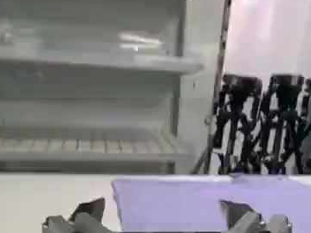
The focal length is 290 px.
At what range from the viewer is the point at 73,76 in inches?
54.65

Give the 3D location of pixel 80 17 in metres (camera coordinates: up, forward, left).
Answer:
(0.468, 1.380, 0.356)

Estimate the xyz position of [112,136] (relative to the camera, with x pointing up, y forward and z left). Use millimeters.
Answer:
(-94, 1324, 199)

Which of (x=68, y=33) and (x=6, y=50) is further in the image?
(x=68, y=33)

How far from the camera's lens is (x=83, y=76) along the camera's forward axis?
1399 millimetres

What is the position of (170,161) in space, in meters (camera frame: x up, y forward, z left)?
(-0.184, 1.158, -0.062)

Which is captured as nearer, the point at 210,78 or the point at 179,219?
the point at 179,219

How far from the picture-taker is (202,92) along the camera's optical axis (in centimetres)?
120.8

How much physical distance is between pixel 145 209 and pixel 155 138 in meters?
0.798

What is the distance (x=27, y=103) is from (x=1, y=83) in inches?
5.54

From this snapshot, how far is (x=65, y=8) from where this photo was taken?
1357 millimetres

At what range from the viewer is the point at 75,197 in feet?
1.978

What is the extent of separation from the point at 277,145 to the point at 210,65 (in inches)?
24.08

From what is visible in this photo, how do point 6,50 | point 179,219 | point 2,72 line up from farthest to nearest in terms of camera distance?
1. point 2,72
2. point 6,50
3. point 179,219

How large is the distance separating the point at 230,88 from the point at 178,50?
33.3 cm

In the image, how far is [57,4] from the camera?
4.411ft

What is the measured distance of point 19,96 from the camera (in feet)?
4.414

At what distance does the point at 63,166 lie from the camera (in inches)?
54.99

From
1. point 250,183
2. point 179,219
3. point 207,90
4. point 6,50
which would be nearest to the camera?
point 179,219

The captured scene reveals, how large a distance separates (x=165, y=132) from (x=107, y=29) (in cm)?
58.4

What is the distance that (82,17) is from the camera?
138.2 centimetres

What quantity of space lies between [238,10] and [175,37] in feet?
1.619

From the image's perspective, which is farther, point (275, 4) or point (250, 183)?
point (275, 4)
